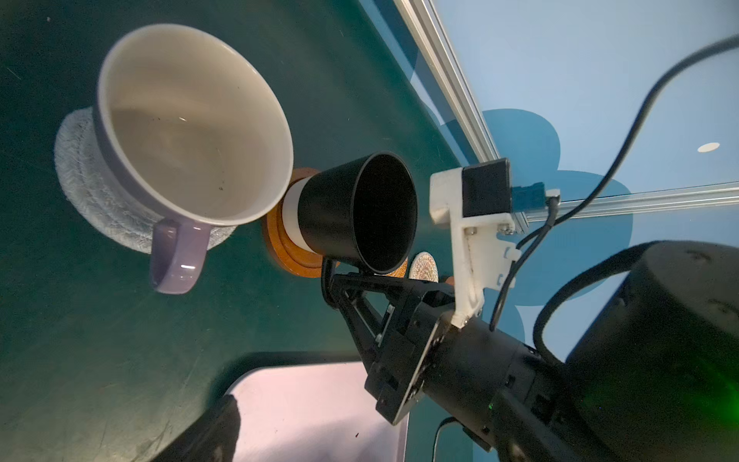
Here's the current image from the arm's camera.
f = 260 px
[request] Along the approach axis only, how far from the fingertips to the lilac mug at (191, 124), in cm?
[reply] ~14.8 centimetres
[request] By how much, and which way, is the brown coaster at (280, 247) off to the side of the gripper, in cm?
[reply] 7.6 centimetres left
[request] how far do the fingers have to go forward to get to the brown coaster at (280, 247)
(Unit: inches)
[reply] ~6.3 inches
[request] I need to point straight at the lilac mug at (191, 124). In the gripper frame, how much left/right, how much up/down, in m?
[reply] 0.123 metres left, 0.083 metres up
